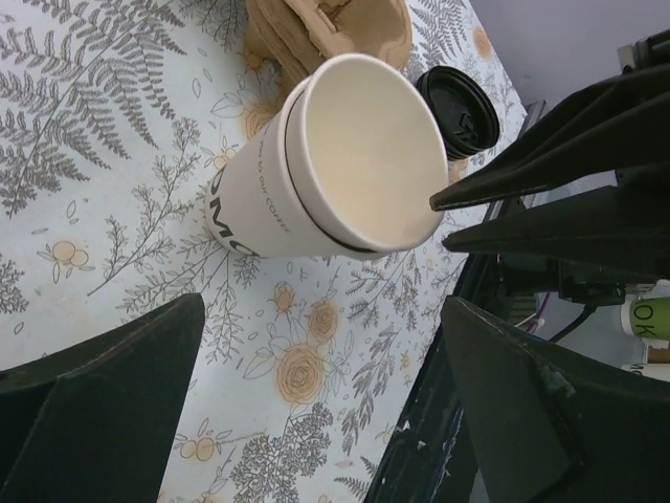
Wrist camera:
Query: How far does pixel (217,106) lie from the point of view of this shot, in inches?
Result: The camera is 10.6 inches from pixel (217,106).
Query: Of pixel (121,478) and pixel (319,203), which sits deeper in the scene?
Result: Pixel (319,203) is more distant.
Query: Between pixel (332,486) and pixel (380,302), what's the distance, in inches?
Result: Roughly 5.7 inches.
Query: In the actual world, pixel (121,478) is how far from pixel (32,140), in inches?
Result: Straight line: 7.3 inches.
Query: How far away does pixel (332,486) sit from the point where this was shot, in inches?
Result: I'd estimate 11.6 inches.
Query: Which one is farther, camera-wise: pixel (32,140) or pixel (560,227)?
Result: It's pixel (32,140).
